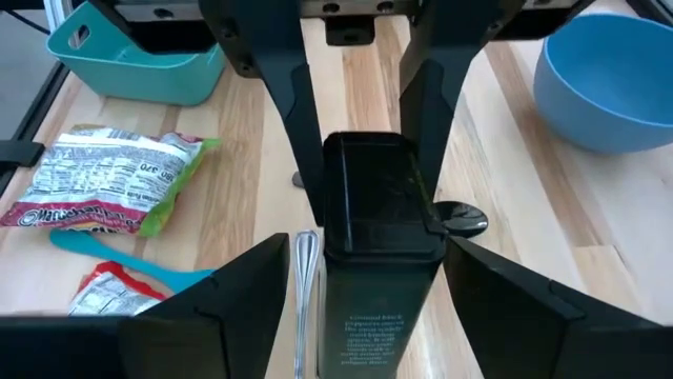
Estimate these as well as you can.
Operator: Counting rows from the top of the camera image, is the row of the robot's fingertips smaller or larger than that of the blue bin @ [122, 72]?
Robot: The row number is larger for the robot's fingertips.
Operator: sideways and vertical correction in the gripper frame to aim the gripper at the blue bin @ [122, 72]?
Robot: It's 219 millimetres left and 48 millimetres up.
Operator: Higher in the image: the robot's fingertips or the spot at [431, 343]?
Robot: In the image, the robot's fingertips appear higher than the spot at [431, 343].
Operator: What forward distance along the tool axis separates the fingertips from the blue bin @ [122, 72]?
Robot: It's 253 millimetres.
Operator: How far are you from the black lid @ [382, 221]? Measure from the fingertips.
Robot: It's 22 millimetres.
